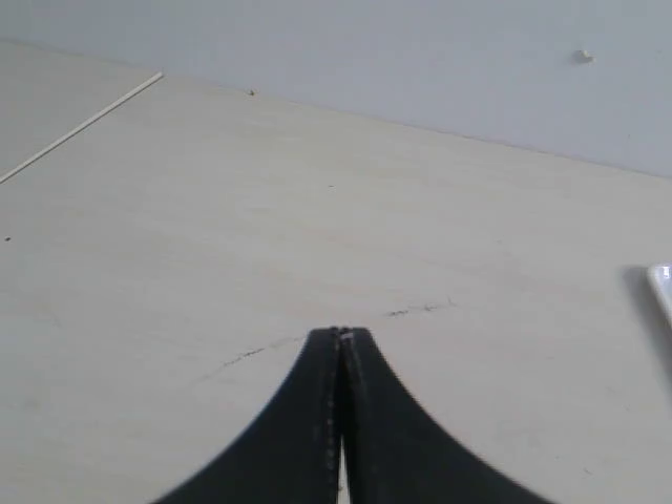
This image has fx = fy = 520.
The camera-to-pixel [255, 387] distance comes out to 0.313 metres.
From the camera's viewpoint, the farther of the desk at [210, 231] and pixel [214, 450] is the desk at [210, 231].
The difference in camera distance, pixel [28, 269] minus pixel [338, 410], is 0.276 metres.
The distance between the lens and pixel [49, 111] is 0.569 metres.
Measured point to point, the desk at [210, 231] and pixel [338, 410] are 0.354 metres apart.
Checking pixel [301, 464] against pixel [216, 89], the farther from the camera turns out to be pixel [216, 89].
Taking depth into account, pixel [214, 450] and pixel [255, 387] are 0.045 metres apart.
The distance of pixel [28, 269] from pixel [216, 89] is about 0.382 metres.
